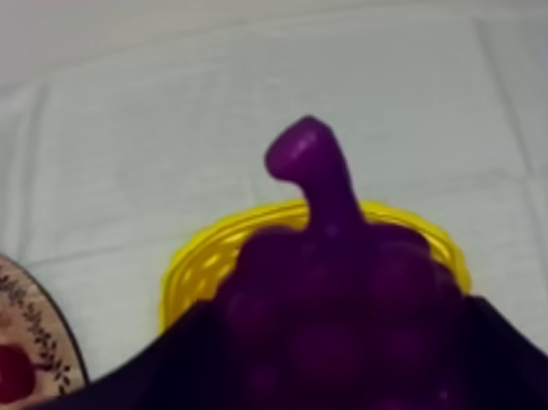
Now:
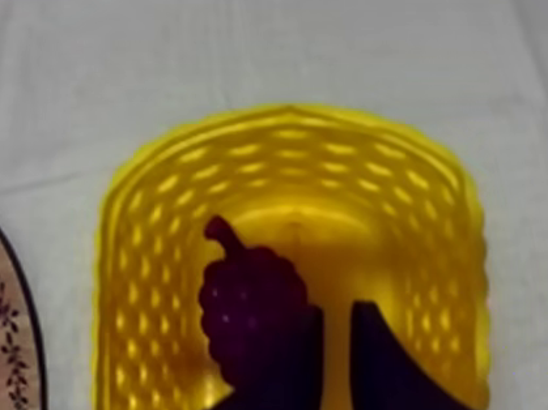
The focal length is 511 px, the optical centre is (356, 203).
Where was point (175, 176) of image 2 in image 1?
[218, 255]
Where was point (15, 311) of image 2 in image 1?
[66, 366]
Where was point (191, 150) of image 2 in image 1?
[234, 234]
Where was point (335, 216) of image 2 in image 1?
hidden
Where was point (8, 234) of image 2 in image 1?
[56, 299]
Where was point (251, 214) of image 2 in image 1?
hidden
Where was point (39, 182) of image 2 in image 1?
[84, 253]
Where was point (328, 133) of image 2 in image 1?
hidden
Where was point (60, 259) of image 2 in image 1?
[107, 321]
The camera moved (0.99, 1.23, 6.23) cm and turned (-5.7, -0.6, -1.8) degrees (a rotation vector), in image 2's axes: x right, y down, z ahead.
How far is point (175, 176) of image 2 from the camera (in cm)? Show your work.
In image 1: (218, 255)
Lens distortion: too large to triangulate
Depth by eye ~ 25.6 cm
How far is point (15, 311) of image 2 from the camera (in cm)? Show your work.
In image 1: (66, 366)
Lens distortion: too large to triangulate
Depth by eye ~ 28.9 cm
